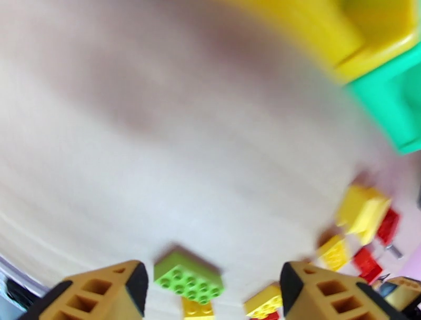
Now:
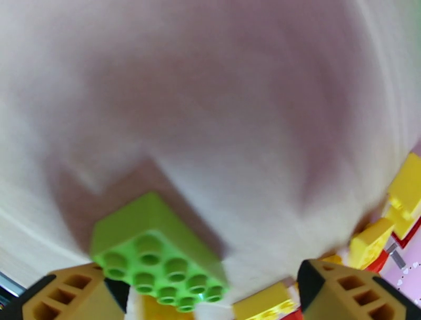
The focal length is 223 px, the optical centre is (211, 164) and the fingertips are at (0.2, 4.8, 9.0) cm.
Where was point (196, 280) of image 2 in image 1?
[202, 285]
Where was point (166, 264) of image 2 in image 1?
[186, 278]
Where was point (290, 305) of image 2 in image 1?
[279, 301]
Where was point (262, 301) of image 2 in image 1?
[260, 299]
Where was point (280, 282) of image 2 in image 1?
[270, 285]
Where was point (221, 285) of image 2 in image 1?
[218, 286]
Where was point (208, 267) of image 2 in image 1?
[209, 278]
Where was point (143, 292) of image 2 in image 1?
[179, 294]
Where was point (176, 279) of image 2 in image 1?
[191, 285]
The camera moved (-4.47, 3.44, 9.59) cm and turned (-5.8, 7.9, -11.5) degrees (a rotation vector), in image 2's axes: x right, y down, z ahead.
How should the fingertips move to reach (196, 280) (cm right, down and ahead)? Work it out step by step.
Match in image 1: (202, 285)
Lens distortion: too large to triangulate
Estimated depth: about 8.1 cm
Right of the camera: about -0.6 cm
Down from the camera: about 4.7 cm
From the fingertips = (right, down, depth) - fingertips = (-0.6, 4.7, 8.1) - (0.2, 4.8, 9.0) = (-0.8, -0.1, -0.9) cm
Is that point where the fingertips would close? yes
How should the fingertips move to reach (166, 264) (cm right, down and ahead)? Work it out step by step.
Match in image 1: (186, 278)
Lens distortion: too large to triangulate
Estimated depth: about 7.3 cm
Right of the camera: about -1.6 cm
Down from the camera: about 3.6 cm
From the fingertips = (right, down, depth) - fingertips = (-1.6, 3.6, 7.3) - (0.2, 4.8, 9.0) = (-1.8, -1.2, -1.7) cm
Is that point where the fingertips would close? no
